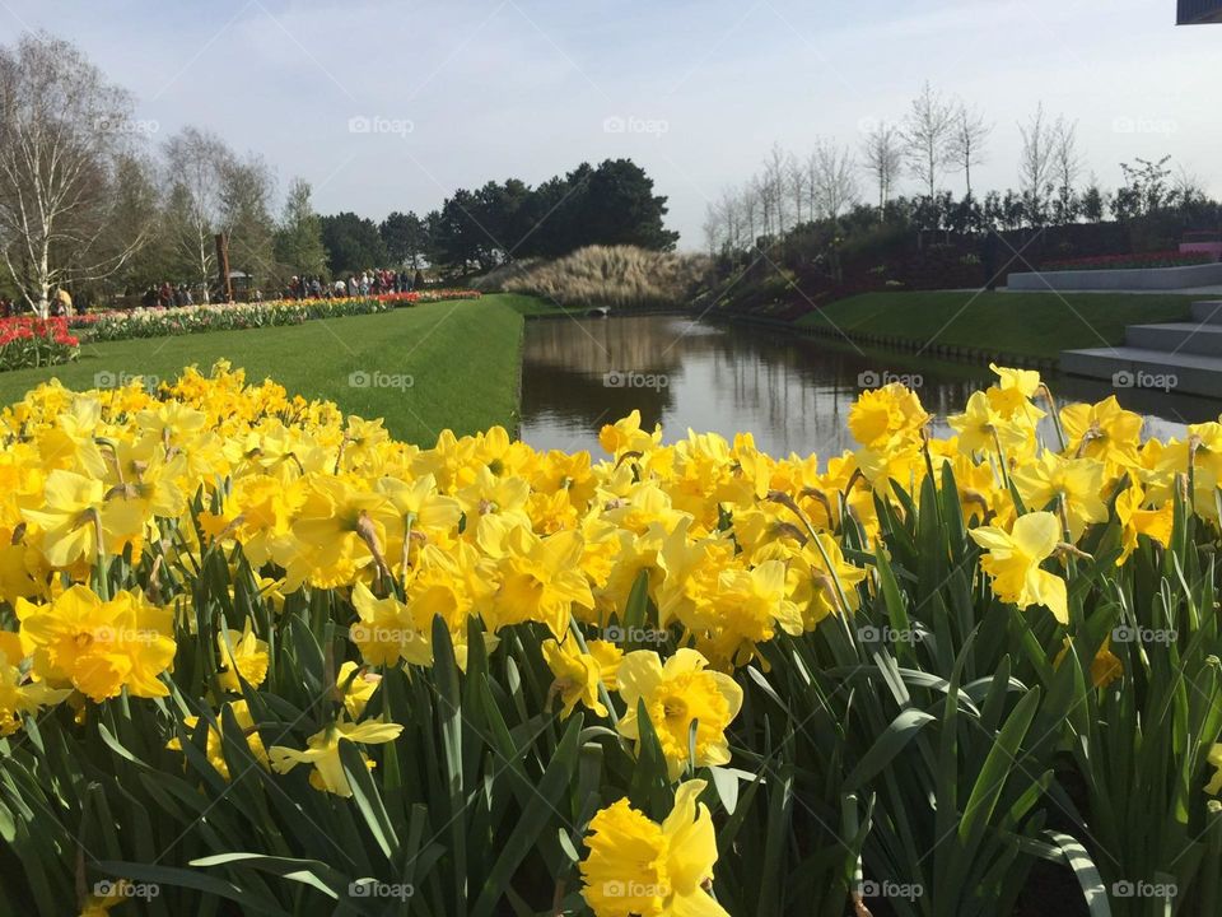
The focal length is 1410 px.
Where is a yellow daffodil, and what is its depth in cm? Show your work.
Location: (99, 643)
Opposite edges: (22, 628), (173, 656)
Span in the image = sqrt((173 - 22)**2 + (656 - 628)**2) = 154 px
True span ~ 10.0 cm
Distance from the camera = focal length * true span / span in the image = 1410 * 10.0 / 154 = 91.6 cm
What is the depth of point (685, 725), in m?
0.912
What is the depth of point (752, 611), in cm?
92.2
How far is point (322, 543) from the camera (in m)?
0.923
